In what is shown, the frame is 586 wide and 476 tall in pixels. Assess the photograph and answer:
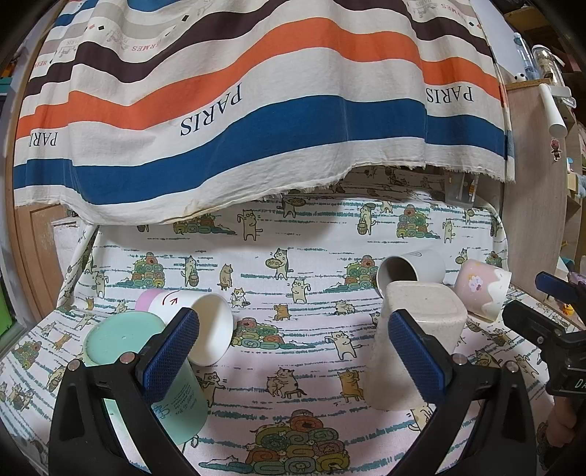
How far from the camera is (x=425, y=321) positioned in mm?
123

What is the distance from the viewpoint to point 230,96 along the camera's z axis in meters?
0.257

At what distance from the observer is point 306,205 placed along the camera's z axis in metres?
0.361

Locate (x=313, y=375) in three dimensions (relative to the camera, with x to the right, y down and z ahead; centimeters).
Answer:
(2.2, 13.2, 20.0)

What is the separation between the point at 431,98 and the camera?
13.28 inches

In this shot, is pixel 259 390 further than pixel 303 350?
No

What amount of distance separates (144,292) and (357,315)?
0.950 ft

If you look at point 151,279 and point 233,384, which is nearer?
point 233,384

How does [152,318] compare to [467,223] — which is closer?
[152,318]

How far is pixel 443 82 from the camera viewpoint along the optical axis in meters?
0.302

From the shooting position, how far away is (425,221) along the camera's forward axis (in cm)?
38.2

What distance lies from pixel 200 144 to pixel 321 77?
0.190 m

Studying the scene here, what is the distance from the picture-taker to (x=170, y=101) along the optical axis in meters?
0.276

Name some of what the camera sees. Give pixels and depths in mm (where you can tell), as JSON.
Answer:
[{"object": "mint cup", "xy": [182, 404], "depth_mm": 115}, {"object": "pink-and-white paper cup", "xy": [215, 326], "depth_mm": 244}, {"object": "pink mug", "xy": [483, 287]}, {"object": "speckled beige cup", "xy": [390, 372], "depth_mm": 139}, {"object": "white mug", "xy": [410, 269]}]

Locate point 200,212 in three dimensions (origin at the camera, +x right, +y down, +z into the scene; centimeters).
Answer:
(-11.8, -4.2, 27.2)

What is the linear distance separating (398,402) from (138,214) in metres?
0.384

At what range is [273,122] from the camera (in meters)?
0.233

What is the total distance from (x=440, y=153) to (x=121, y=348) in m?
0.568
